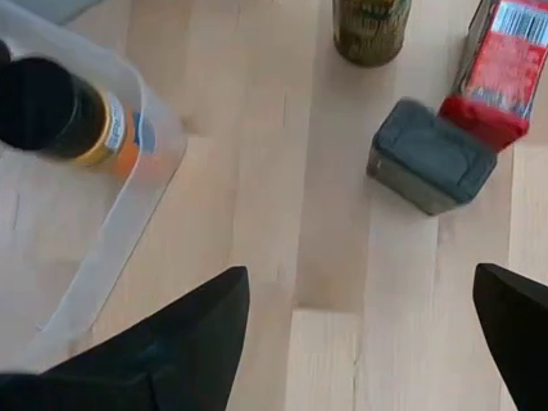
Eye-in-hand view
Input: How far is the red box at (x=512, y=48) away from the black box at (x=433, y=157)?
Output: 0.078 m.
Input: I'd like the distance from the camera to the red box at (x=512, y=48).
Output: 0.209 m.
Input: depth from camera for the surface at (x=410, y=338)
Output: 0.266 m.
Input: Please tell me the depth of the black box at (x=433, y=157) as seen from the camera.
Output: 0.199 m.
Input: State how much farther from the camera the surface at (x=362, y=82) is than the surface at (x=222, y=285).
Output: 0.198 m.
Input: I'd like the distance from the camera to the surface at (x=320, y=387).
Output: 0.274 m.
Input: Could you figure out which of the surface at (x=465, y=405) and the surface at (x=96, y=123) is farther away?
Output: The surface at (x=465, y=405).
